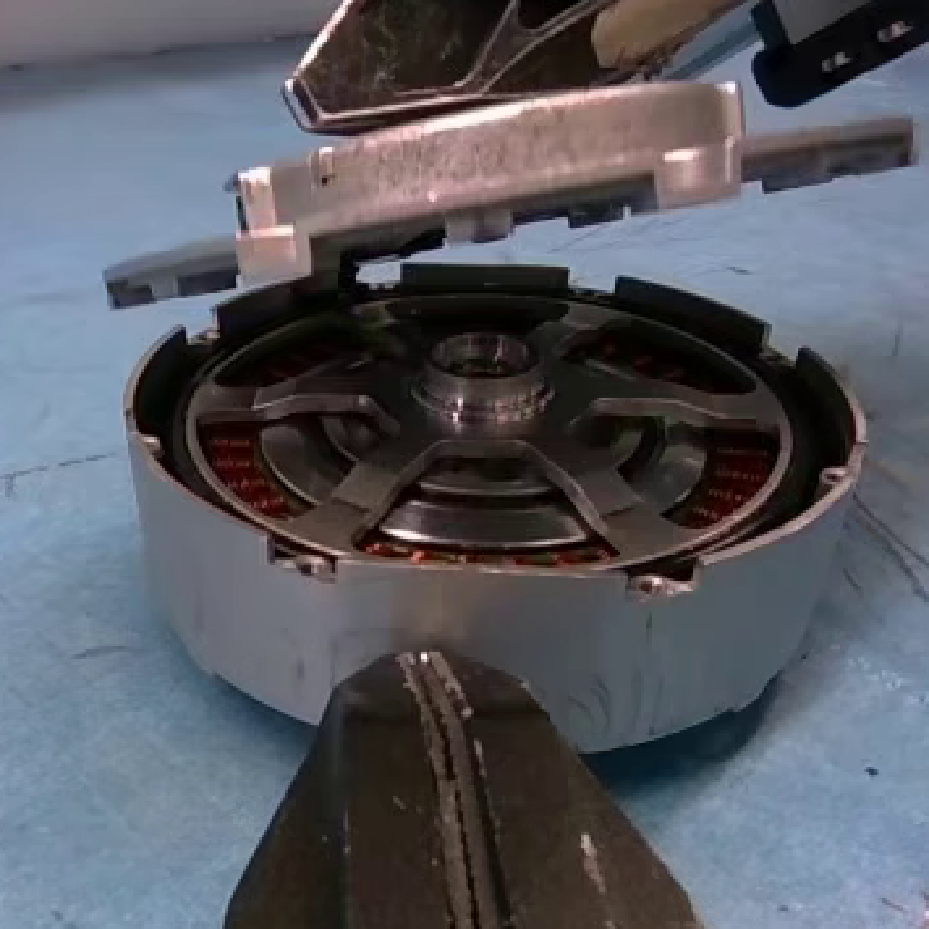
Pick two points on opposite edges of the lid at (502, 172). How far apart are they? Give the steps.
Physical span ≈ 1.1 cm
Opposite edges: (491, 108), (513, 229)
Span in the image = √((513 − 491)² + (229 − 108)²) = 123 px
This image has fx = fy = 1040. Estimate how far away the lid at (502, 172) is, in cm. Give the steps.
Depth = focal length × physical span ÷ span in the image = 1040 × 1.1 ÷ 123 = 9.3 cm
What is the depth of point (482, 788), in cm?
7.5
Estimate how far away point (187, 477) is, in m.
0.12
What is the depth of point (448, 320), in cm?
15.7
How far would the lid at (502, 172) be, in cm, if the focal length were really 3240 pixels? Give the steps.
Depth = focal length × physical span ÷ span in the image = 3240 × 1.1 ÷ 123 = 29.0 cm
